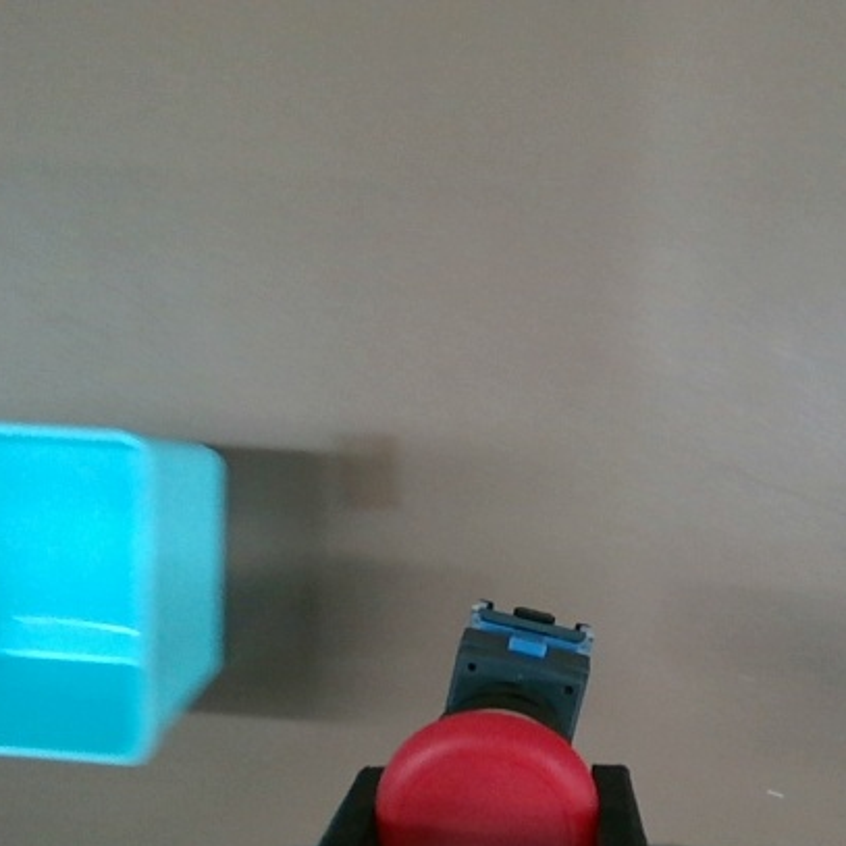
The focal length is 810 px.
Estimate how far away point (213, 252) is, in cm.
31.0
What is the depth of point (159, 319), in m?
0.313
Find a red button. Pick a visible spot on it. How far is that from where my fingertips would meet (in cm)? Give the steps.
Where the fingertips would meet: pixel (494, 812), depth: about 16.4 cm
Red button: pixel (485, 799), depth: about 13.8 cm
Forward = object depth - fingertip depth = 13.8 - 16.4 = -2.6 cm
Right of the fingertips: about 0.0 cm
Down from the fingertips: about -1.2 cm
Total distance = sqrt(forward^2 + right^2 + down^2) = sqrt((-2.6)^2 + 0.0^2 + (-1.2)^2) = 2.9 cm
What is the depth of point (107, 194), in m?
0.308
